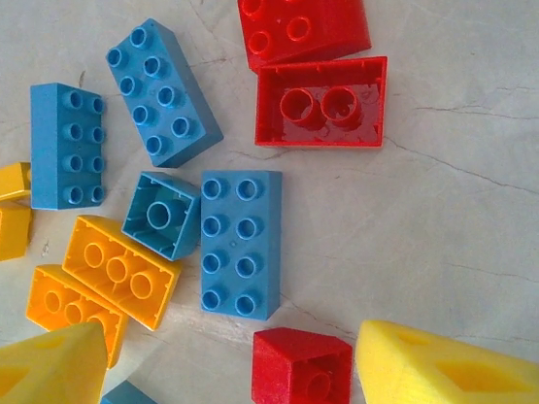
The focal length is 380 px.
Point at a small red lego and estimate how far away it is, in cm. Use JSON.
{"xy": [301, 376], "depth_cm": 14.9}
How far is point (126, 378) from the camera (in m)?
0.217
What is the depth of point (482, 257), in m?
0.143
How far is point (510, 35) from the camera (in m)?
0.137
